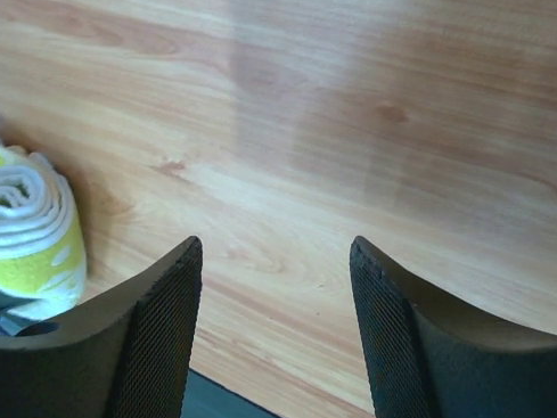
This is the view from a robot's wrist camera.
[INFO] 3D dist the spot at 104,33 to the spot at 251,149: 7.5cm
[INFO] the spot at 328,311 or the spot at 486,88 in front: the spot at 486,88
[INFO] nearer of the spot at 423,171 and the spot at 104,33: the spot at 423,171
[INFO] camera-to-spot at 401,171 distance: 14.6cm
